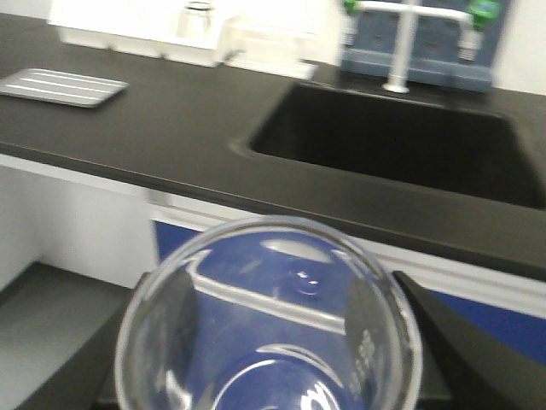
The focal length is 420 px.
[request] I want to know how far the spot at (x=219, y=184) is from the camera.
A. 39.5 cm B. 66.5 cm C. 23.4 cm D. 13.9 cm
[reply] B
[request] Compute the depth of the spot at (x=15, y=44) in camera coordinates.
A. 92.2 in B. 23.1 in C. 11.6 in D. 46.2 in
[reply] D
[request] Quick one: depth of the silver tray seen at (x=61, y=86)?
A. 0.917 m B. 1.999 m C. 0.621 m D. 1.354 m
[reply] A
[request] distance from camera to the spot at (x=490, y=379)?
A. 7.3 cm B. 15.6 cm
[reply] A
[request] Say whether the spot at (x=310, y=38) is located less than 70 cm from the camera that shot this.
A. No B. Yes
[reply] A
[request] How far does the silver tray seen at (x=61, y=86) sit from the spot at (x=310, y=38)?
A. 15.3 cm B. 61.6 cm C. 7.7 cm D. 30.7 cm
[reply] B
